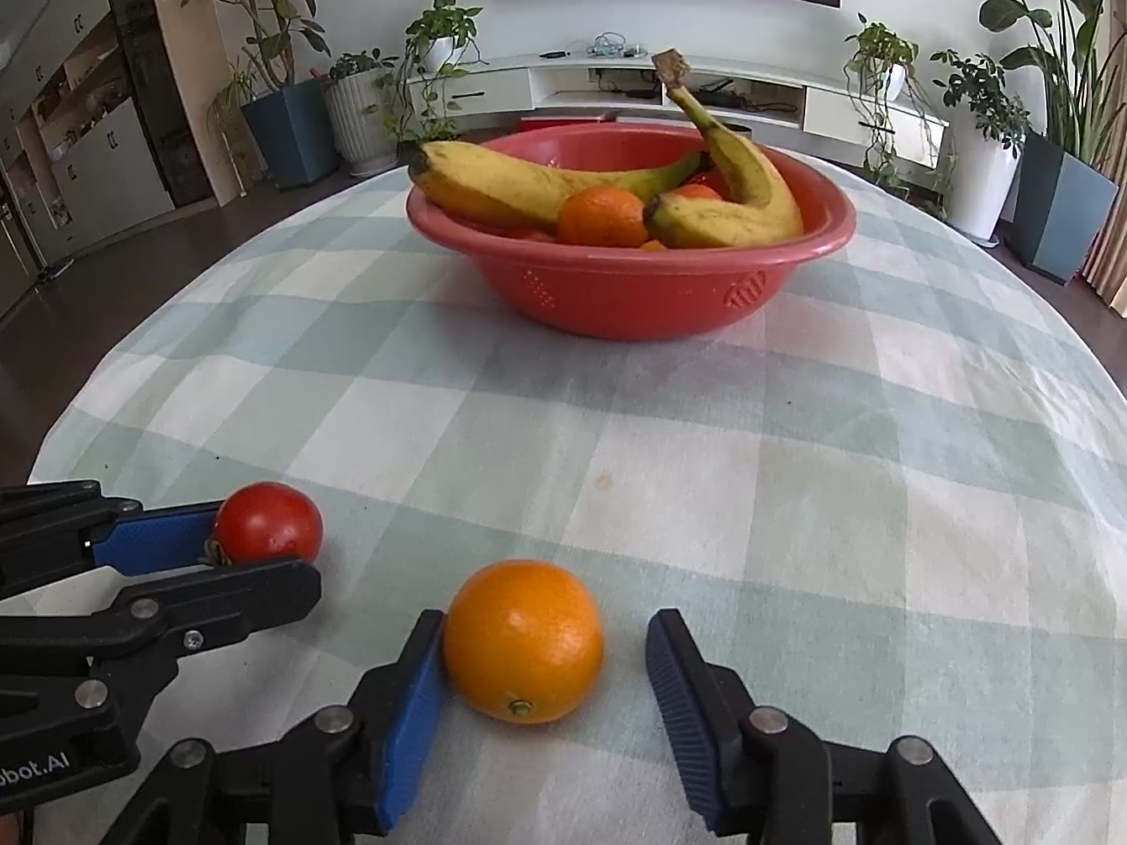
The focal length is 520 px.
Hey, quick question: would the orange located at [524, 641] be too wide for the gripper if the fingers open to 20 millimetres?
yes
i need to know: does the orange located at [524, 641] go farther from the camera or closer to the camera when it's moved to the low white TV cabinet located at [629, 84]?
farther
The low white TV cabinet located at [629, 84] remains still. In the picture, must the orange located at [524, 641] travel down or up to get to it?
up
